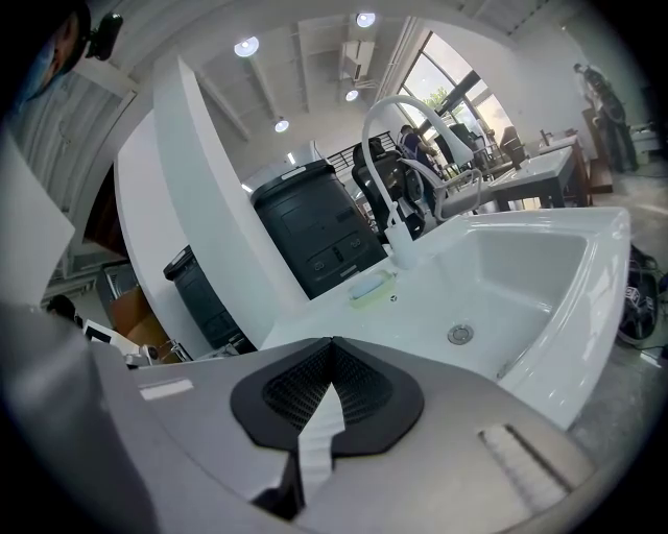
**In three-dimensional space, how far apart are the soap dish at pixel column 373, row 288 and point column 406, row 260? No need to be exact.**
11 cm

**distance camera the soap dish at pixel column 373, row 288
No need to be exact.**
37 cm

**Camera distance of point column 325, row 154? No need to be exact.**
513 cm

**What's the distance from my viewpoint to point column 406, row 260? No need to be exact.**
37 cm

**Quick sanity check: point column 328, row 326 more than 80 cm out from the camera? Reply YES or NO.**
NO

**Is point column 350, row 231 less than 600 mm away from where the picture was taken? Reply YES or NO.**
NO

